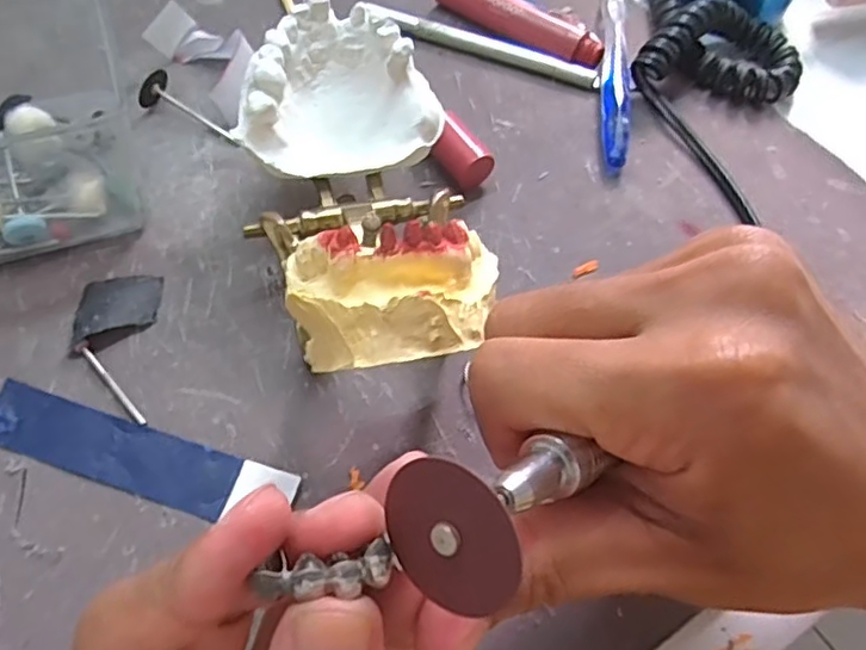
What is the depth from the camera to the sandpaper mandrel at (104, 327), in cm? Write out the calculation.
Edges: (154, 275), (136, 424)
True size across the view: about 5.1 cm
Size in the image = sqrt((154 - 136)^2 + (424 - 275)^2) = 150 px
Focal length: about 700 px
Depth = focal length * true size / size in the image = 700 * 5.1 / 150 = 23.8 cm
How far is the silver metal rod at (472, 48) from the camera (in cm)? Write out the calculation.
Edges: (367, 6), (598, 77)
True size across the view: about 11.4 cm
Size in the image = sqrt((598 - 367)^2 + (77 - 6)^2) = 242 px
Depth = focal length * true size / size in the image = 700 * 11.4 / 242 = 33.0 cm
